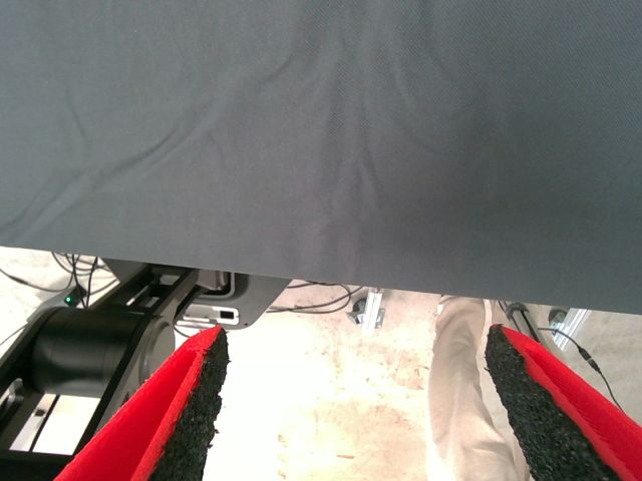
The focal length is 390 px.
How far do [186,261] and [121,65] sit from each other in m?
0.119

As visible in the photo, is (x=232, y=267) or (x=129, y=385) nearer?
(x=232, y=267)

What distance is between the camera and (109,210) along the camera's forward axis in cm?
23.7

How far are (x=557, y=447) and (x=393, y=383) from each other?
158.3 centimetres

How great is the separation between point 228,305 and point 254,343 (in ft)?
1.744

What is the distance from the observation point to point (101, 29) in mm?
183

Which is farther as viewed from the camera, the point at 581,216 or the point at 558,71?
the point at 581,216

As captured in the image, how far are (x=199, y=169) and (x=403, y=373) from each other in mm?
1455

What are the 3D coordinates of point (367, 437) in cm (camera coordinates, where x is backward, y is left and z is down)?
(-174.5, -20.2, 86.0)

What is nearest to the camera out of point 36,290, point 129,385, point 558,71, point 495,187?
point 558,71

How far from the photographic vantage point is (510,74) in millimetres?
186

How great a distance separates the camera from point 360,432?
1.724 m

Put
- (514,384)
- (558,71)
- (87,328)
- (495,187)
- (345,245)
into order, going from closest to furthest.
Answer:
(514,384) → (558,71) → (495,187) → (345,245) → (87,328)

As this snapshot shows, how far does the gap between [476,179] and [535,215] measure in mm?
44

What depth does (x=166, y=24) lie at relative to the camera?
18.1 cm

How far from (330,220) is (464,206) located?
0.079 meters

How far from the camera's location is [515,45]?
0.179 metres

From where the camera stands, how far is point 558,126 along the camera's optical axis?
0.198m

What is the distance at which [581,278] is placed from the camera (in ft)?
0.810

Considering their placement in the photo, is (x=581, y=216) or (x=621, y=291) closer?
(x=581, y=216)

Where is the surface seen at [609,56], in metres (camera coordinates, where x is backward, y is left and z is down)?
(-0.180, -0.135, -0.090)

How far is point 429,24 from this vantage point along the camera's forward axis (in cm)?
17.6

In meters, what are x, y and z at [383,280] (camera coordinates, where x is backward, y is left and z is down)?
(-0.256, -0.040, 0.021)
